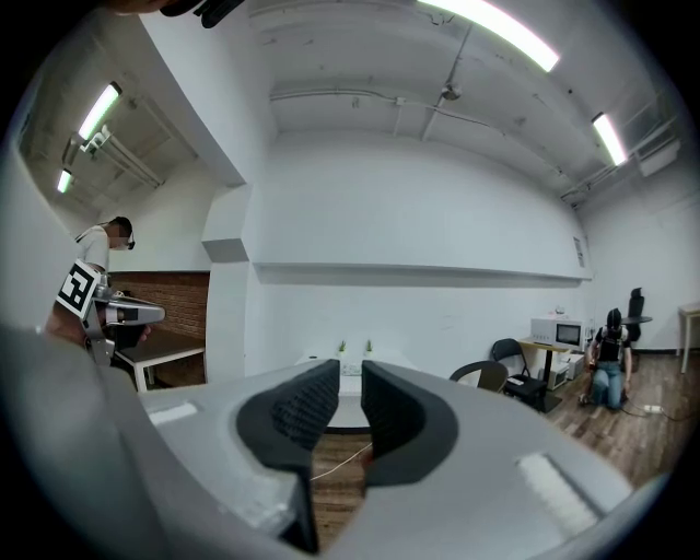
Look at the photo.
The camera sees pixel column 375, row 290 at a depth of 1.39 m.
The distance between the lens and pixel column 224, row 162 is 0.91 m.
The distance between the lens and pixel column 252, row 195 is 1.16 m.
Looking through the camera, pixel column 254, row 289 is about 1.28 m away.
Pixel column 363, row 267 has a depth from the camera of 1.40 m.
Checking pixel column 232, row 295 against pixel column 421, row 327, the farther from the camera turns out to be pixel column 421, row 327.
